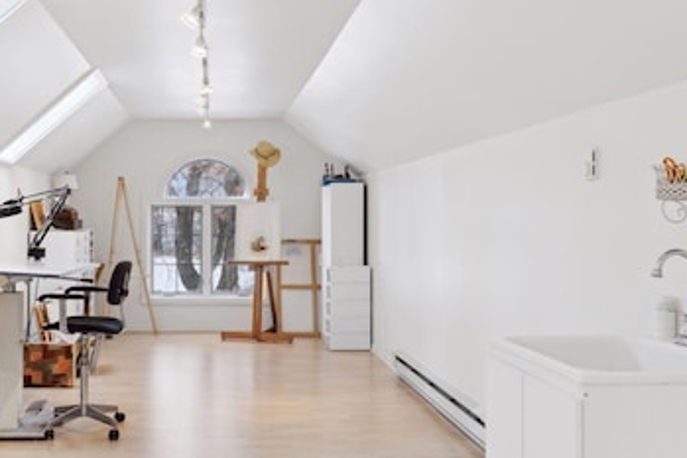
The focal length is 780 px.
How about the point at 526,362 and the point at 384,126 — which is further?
the point at 384,126

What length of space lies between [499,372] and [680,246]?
31.8 inches

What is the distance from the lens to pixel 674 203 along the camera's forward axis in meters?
3.09

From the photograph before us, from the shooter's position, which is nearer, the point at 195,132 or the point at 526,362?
the point at 526,362

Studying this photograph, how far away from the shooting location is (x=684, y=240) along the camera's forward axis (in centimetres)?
305

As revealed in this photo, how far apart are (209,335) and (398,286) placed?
297 centimetres

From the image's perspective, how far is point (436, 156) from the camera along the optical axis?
20.3 feet

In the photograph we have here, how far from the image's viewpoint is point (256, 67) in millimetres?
6347

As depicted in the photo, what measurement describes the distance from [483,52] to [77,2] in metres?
2.23

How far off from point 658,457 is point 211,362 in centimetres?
564

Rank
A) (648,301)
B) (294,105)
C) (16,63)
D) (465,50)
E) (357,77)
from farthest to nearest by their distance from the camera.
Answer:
(294,105) → (357,77) → (16,63) → (465,50) → (648,301)

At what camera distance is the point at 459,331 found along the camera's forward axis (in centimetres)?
561

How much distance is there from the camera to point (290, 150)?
31.8 feet

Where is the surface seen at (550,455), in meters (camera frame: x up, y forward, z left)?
(-0.71, 2.54, -0.63)

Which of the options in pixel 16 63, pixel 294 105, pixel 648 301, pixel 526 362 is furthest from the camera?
pixel 294 105

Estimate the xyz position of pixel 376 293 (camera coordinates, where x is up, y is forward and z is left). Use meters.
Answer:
(-0.69, 8.42, -0.33)

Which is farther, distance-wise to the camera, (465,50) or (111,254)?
(111,254)

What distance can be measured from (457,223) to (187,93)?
328 cm

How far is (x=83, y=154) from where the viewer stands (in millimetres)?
9086

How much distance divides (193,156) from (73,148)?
5.41 feet

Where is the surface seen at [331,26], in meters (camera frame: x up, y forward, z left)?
(1.28, 4.96, 0.08)

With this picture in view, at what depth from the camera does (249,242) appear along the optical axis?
890 centimetres

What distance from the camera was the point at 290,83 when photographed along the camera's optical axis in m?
7.06
